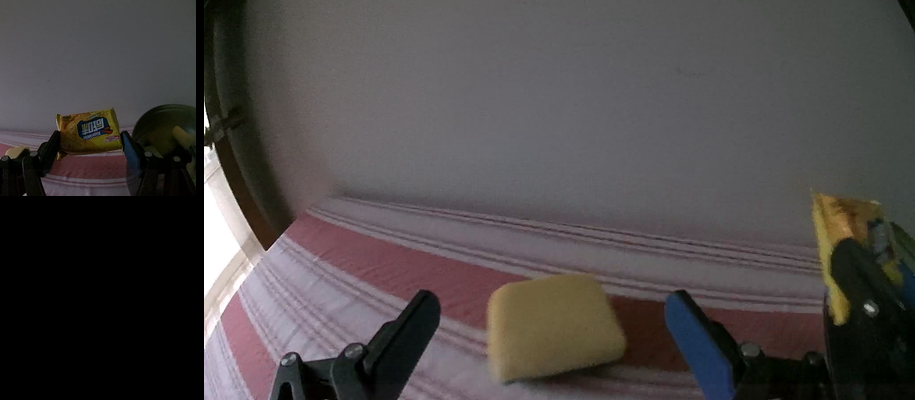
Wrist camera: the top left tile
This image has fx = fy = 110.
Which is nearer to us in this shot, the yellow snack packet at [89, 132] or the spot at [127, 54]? The yellow snack packet at [89, 132]
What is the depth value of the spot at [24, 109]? About 29.3 centimeters
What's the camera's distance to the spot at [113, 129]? About 9.8 centimeters
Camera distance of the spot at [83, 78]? About 25.9 centimeters
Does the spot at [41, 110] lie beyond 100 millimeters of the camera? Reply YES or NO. YES
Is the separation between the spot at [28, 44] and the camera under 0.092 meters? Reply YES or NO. NO
